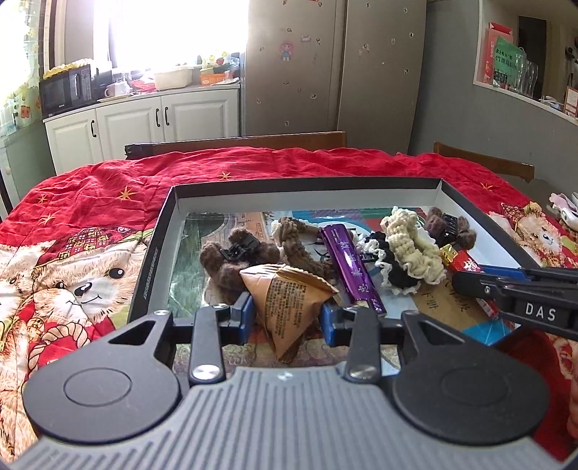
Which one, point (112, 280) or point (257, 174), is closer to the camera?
point (112, 280)

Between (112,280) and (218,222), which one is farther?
(218,222)

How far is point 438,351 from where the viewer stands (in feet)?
0.205

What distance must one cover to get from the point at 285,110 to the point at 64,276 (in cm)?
115.9

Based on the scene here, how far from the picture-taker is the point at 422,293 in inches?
7.50

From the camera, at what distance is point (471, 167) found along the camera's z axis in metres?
0.464

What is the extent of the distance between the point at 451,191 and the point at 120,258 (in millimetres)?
367

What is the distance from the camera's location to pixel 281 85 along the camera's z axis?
108.6cm

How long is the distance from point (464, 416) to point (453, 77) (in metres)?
1.480

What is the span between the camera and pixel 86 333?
0.472 feet

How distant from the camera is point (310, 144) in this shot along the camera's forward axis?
525 mm

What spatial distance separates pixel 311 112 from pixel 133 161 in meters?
0.982

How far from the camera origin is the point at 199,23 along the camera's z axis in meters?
1.419

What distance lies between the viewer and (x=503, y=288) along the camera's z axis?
0.123 meters

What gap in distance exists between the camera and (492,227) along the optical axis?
22.5cm

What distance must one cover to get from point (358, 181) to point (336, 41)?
1090 mm

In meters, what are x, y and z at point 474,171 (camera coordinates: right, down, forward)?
(0.388, -0.120, 0.449)

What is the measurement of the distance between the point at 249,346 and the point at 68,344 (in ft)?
0.443

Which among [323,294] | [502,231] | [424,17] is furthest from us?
[424,17]

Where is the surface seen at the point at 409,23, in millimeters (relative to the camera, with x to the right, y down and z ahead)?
(629, -1054, 964)

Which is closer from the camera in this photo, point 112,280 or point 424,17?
point 112,280

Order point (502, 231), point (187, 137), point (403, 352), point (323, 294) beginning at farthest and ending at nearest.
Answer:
1. point (187, 137)
2. point (502, 231)
3. point (323, 294)
4. point (403, 352)

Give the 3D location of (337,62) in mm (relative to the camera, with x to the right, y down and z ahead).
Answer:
(238, -777, 1057)
